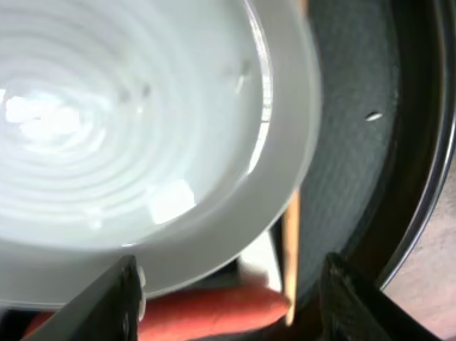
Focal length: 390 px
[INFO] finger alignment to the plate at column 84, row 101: left 2.2 inches, then up 0.8 inches
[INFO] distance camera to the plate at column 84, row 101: 5.8 inches
